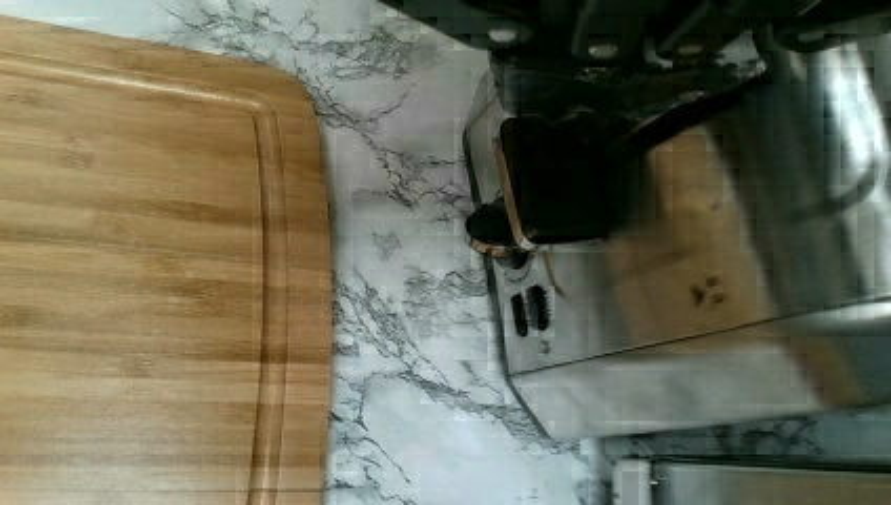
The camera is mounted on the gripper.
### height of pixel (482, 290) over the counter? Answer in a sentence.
It's 0.0 cm up.

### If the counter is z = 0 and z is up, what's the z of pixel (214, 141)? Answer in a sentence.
Its height is 1.9 cm.

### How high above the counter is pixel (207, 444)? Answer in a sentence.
It's 2.0 cm up.

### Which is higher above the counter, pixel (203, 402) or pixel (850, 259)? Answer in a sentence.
Pixel (850, 259) is higher.

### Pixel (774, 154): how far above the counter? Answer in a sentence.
It's 16.7 cm up.

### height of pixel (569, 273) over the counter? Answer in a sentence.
It's 8.7 cm up.

